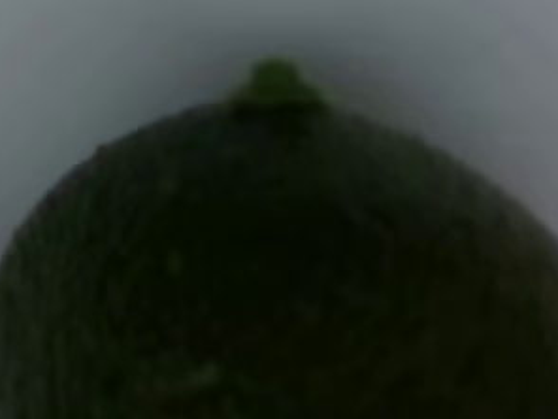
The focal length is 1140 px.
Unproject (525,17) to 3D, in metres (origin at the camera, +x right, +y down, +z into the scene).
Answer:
(0.027, -0.021, 0.124)

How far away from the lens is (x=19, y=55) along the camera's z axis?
120mm

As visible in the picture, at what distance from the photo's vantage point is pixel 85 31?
0.12 m

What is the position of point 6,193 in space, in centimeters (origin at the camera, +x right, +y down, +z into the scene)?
(-2.9, -0.2, 12.4)

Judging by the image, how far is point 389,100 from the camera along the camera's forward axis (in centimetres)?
12.6

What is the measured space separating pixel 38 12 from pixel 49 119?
0.038 ft

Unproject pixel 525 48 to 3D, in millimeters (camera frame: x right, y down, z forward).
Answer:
(27, -18, 125)

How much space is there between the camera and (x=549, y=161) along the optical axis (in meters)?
0.13

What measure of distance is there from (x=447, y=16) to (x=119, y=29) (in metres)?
0.04

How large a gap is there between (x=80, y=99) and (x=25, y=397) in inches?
1.78

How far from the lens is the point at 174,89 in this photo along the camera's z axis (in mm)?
122

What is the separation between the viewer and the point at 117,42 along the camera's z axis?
12.0 cm

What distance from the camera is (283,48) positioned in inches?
4.82

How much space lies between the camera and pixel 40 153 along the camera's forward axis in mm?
123

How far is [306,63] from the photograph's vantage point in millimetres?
123
